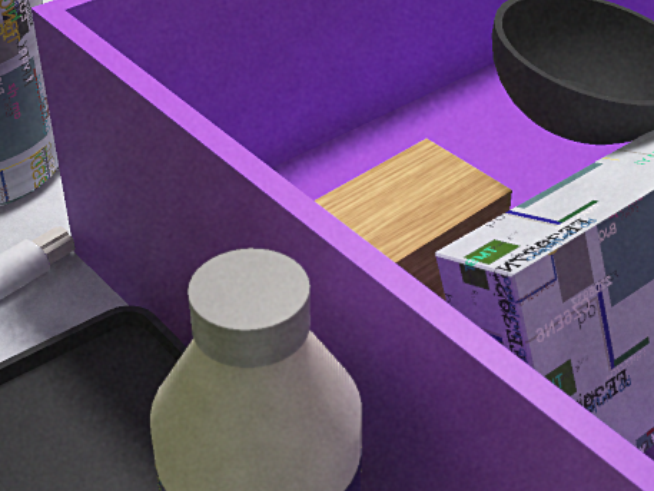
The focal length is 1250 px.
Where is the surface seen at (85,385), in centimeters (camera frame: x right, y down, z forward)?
(-9.2, 5.4, 48.7)

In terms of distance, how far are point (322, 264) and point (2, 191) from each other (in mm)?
237

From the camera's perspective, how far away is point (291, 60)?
1.851 feet

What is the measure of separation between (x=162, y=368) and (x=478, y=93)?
24.0 cm

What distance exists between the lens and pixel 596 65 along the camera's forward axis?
51.7 cm

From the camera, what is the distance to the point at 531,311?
0.393 meters

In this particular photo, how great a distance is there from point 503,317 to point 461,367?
6.3 cm

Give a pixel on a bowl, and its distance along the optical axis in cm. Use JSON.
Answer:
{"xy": [590, 62], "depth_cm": 51.8}

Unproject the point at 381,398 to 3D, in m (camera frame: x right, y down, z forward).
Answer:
(0.017, 0.047, 0.384)

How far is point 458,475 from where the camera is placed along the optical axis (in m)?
0.366

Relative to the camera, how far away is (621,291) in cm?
41.7

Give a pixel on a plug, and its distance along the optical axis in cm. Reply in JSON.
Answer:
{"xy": [19, 265], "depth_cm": 52.7}

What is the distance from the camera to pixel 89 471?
1.492ft

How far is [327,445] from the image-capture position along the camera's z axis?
1.070 feet

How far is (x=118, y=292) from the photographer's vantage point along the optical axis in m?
0.530
